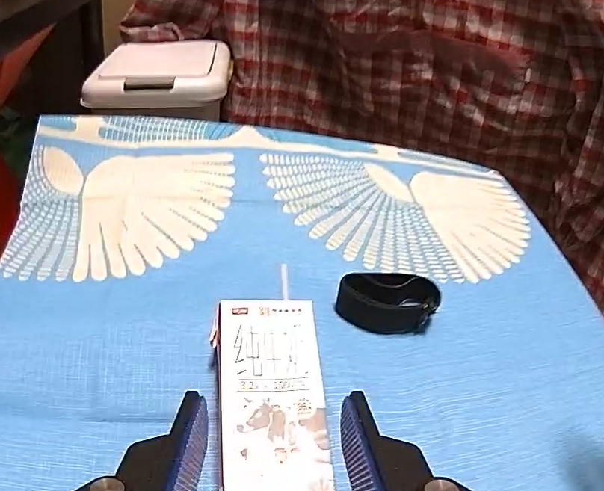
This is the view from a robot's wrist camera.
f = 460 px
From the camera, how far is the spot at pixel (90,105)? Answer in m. It's 0.533 meters away.
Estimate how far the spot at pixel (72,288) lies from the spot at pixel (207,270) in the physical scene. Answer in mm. Approximately 96 millimeters.
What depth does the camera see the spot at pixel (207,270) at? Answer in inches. It's about 12.6 inches away.
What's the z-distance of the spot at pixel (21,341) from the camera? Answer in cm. That's 23.4 centimeters.
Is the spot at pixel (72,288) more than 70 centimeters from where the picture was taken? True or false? False
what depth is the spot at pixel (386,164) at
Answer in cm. The spot at pixel (386,164) sits about 45.5 centimeters away.
